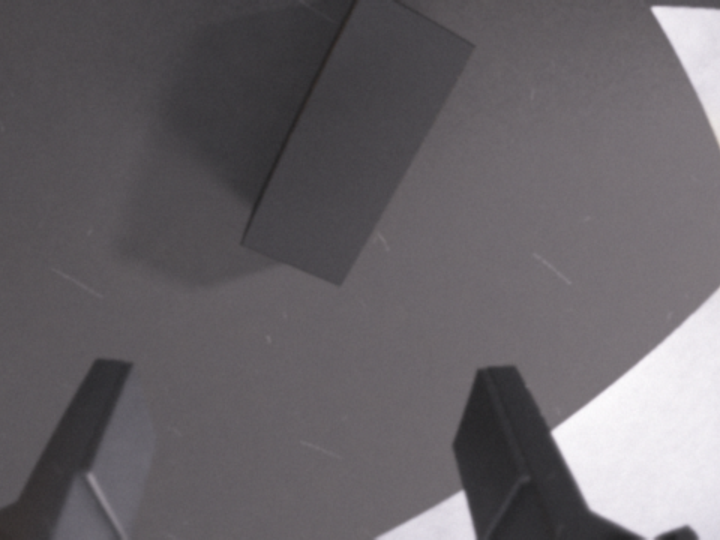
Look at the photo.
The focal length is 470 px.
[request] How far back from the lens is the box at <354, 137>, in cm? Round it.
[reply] 18 centimeters
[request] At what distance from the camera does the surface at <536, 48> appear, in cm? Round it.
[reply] 21 centimeters
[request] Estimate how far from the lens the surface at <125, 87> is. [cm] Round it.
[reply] 20 centimeters
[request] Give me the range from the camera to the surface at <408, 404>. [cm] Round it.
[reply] 31 centimeters
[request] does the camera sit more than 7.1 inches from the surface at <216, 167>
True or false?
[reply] true
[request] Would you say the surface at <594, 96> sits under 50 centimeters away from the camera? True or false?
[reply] true
